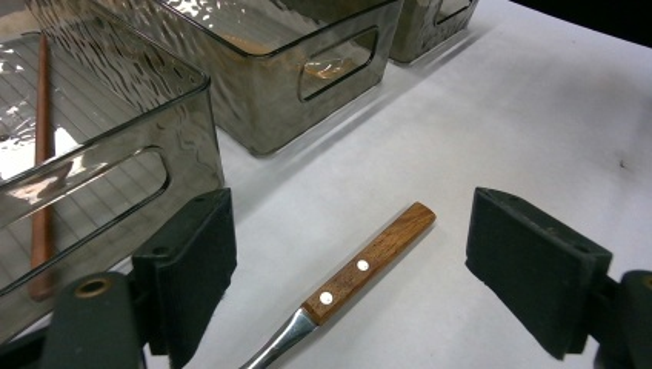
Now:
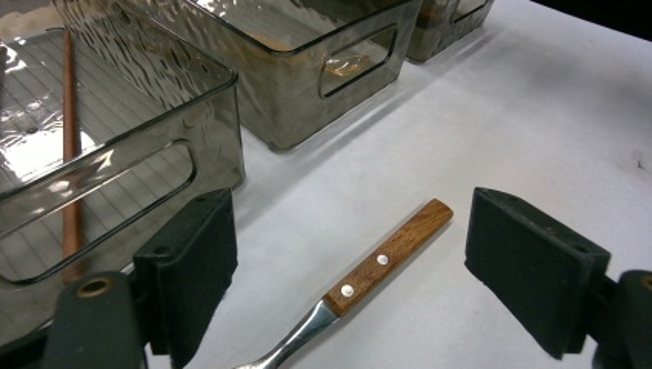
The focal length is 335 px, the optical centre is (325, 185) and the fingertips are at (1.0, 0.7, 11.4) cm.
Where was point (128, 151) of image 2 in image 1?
[99, 156]
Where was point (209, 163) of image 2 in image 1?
[186, 169]
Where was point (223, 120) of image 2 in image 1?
[199, 125]
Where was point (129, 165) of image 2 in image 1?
[102, 170]
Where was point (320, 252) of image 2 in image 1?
[300, 259]
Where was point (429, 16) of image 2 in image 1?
[412, 17]
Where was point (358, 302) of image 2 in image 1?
[338, 309]
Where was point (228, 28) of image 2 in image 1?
[202, 31]
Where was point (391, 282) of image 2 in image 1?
[372, 287]
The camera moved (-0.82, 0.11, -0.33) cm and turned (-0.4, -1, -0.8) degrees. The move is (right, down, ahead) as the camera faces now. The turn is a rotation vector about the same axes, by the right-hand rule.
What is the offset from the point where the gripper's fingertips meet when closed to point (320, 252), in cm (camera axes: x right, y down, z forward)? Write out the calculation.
In image 1: (300, 259)
Lens distortion: small
Without the rotation = (300, 259) rotated by (0.4, 1, 0.8) degrees = (305, 256)
Shift in x = 305 - 320 = -15 px
Pixels from centre = 305 - 325 = -20 px
Depth = (focal length * move right - pixels from centre * move ahead) / shift = (335 * (-0.82) - (-20) * (-0.33)) / (-15) = (-274.7 - 6.6) / (-15) = -281.3 / (-15) = 18.8 cm
Right of the camera = (x - centre x) * depth / focal length = (320 - 325) * 18.8 / 335 = -0.3 cm
Down from the camera = (y - centre y) * depth / focal length = (252 - 185) * 18.8 / 335 = 3.8 cm
Offset = (right, down, depth) - fingertips = (-0.3, 3.8, 18.8) - (1.0, 0.7, 11.4) = (-1.3, 3.1, 7.4) cm
Is that point where the fingertips would close? no
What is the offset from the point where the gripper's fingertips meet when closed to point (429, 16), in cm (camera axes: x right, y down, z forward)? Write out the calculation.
In image 1: (412, 17)
Lens distortion: small
Without the rotation = (412, 17) rotated by (0.4, 1, 0.8) degrees = (421, 15)
Shift in x = 421 - 429 = -8 px, too small to triangulate
Depth ≈ 29.2 cm
Right of the camera ≈ 9.1 cm
Down from the camera ≈ -14.9 cm
Offset = (right, down, depth) - fingertips = (9.1, -14.9, 29.2) - (1.0, 0.7, 11.4) = (8.1, -15.6, 17.8) cm
Is that point where the fingertips would close? no
